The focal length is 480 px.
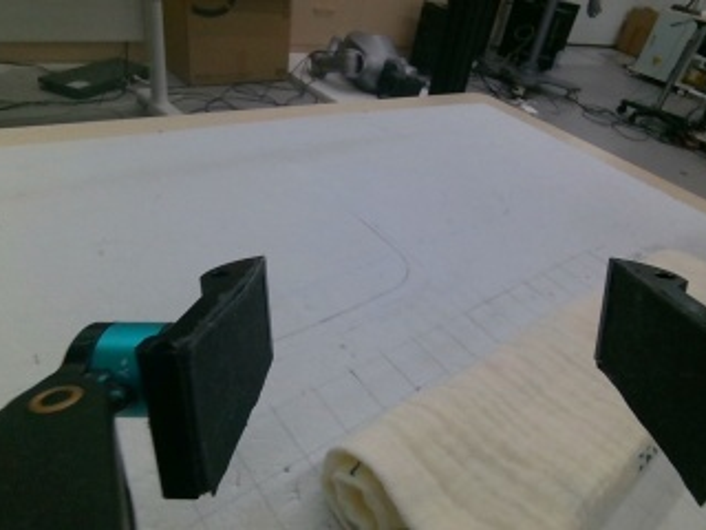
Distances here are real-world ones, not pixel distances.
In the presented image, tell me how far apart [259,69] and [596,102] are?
7.593ft

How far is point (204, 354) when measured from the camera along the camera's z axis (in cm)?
7.3

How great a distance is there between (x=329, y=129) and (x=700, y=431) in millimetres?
401

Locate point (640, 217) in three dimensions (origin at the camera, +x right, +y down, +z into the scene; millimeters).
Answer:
(249, -41, 395)

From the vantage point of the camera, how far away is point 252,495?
0.542ft

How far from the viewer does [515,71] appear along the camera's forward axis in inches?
124.59

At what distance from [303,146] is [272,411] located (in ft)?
0.840

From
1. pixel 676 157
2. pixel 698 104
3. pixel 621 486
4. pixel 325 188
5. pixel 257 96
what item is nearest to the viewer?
pixel 621 486

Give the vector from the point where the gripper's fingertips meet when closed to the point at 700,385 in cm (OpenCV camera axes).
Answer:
(3.4, 1.1, -4.4)

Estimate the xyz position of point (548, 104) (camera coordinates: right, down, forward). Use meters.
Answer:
(1.270, -1.040, 3.016)

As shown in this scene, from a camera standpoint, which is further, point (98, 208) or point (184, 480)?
point (98, 208)

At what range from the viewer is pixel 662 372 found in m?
0.077

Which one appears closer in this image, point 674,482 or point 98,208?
point 674,482

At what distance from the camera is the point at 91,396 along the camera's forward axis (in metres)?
0.067

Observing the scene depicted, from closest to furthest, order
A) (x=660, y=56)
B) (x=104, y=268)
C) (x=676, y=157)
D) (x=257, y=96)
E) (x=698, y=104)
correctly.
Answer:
(x=104, y=268)
(x=257, y=96)
(x=676, y=157)
(x=698, y=104)
(x=660, y=56)

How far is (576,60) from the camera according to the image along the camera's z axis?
13.629 feet

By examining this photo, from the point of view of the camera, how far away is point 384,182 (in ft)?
1.212

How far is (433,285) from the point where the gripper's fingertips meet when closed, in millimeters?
164

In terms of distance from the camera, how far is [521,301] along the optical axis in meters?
0.275

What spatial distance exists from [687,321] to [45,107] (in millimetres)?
2173

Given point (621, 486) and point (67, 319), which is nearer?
point (621, 486)

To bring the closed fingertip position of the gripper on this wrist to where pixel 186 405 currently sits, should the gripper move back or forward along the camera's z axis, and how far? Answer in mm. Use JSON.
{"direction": "back", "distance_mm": 43}

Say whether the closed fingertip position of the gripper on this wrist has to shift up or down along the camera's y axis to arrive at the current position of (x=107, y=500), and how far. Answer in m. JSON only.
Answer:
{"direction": "down", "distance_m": 0.016}

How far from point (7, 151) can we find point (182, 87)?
2.097 metres

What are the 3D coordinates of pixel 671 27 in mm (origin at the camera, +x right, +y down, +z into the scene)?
(2415, -1800, 3427)

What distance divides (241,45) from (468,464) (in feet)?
7.973

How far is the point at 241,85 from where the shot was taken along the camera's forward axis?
2361 millimetres
